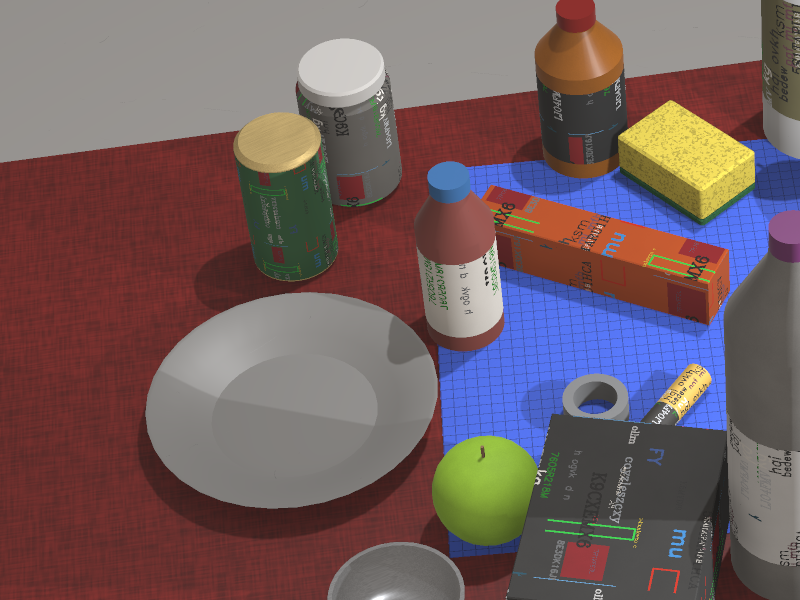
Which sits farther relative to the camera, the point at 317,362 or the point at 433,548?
the point at 317,362

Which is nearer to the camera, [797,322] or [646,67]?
[797,322]

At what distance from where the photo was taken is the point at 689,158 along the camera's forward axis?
223.8 centimetres

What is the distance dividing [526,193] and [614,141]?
0.262 ft

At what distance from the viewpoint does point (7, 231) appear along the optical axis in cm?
231.6

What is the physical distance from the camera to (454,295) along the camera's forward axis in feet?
6.990

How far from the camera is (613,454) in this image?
1.972m

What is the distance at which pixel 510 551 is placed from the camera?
203.1 centimetres

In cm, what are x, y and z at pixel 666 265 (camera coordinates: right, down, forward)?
(19.6, -2.5, 215.1)

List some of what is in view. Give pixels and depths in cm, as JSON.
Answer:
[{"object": "bottle", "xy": [580, 92], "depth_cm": 222.8}, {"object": "box", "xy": [609, 255], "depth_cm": 216.4}]

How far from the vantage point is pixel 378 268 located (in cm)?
224.4

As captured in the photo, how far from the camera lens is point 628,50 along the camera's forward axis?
12.426ft

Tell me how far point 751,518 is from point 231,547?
375mm

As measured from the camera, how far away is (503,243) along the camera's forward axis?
2.211 m

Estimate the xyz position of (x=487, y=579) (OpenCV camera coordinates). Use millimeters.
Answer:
(60, 193, 2017)

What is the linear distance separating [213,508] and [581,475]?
0.939 ft

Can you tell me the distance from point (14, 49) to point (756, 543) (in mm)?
2166

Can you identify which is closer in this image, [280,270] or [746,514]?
[746,514]
